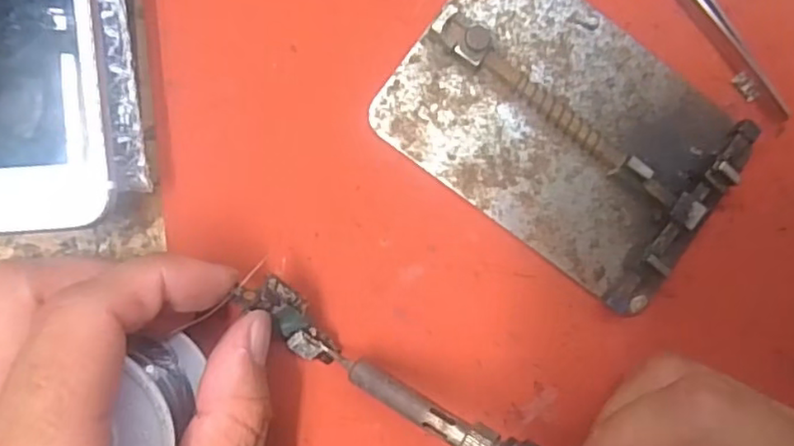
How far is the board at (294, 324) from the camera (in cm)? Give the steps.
Endpoints: (241, 286), (327, 363)
Actual size ≈ 3.7 cm
Size in the image = √((327 - 241)² + (363 - 286)²) = 115 px
Focal length ≈ 630 px
Distance = focal length × actual size / size in the image = 630 × 3.7 / 115 = 20.3 cm
